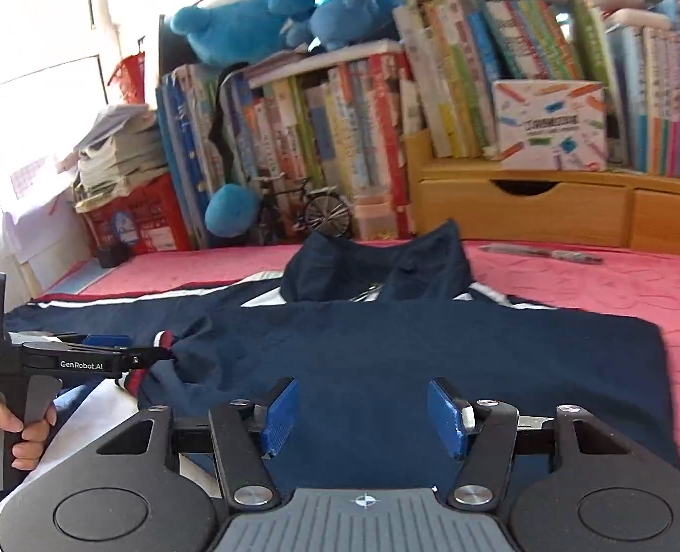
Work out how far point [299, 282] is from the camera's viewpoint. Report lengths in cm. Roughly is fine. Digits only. 37
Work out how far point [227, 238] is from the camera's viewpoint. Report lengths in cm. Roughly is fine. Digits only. 56
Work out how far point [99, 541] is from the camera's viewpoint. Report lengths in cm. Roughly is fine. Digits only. 4
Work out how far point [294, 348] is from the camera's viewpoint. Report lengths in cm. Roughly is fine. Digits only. 27
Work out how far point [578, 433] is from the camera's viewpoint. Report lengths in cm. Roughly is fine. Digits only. 7
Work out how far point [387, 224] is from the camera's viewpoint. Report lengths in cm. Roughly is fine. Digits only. 46
